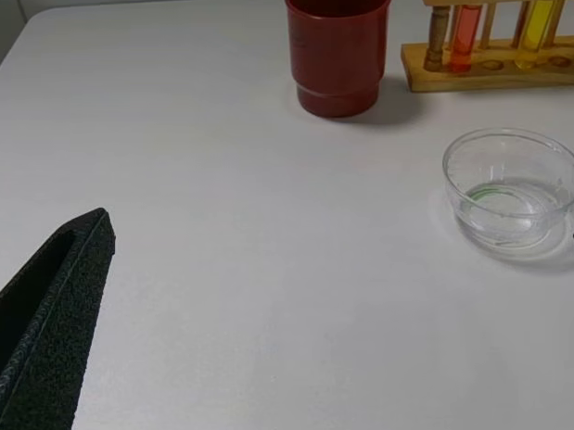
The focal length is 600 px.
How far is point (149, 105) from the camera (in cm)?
51.7
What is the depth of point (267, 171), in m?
0.448
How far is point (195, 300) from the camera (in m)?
0.366
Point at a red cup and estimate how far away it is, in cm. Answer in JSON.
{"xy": [334, 76], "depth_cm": 46.5}
